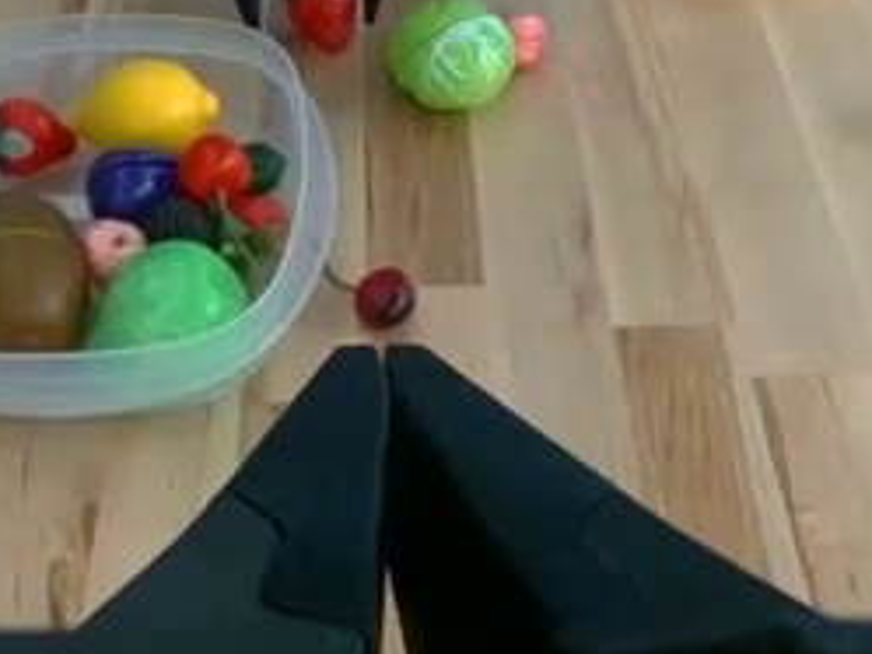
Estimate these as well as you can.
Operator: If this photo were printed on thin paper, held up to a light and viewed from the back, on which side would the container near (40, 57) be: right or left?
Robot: Right
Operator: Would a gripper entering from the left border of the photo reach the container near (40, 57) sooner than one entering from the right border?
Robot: Yes
